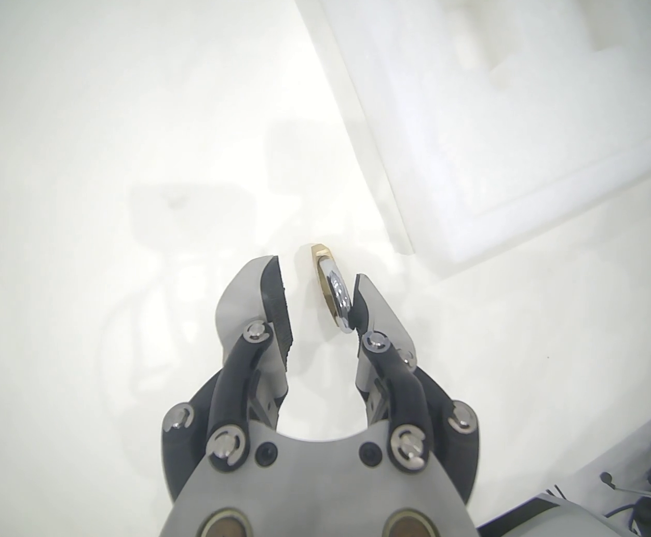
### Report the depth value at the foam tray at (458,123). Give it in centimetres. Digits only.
12.8

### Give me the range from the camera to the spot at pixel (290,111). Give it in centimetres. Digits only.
14.5

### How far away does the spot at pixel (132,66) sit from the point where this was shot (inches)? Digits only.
5.1

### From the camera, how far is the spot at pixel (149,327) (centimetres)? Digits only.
15.5

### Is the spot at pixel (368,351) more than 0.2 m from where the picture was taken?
No

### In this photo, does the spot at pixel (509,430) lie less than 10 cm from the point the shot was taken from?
No

